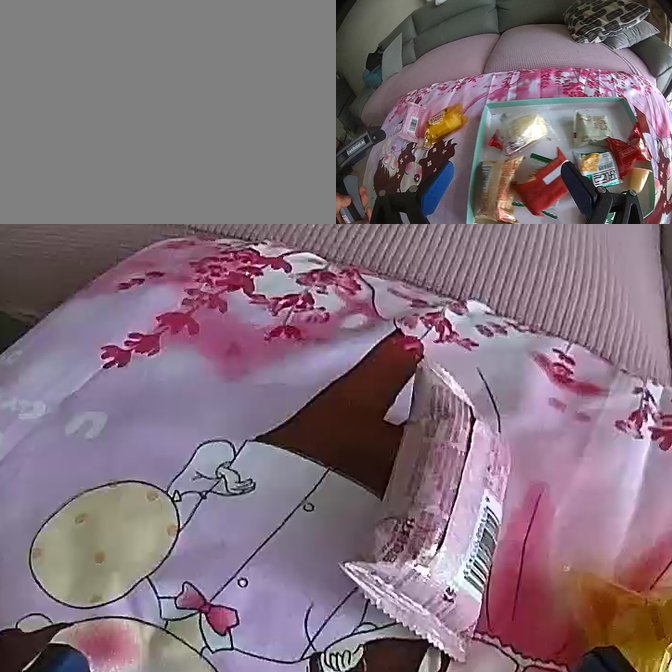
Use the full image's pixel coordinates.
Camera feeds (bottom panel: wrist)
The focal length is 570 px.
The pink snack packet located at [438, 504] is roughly 2 in across.
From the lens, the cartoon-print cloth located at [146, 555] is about 9 in away.
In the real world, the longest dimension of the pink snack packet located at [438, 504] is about 3 in.
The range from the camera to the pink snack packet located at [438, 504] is 8 in.
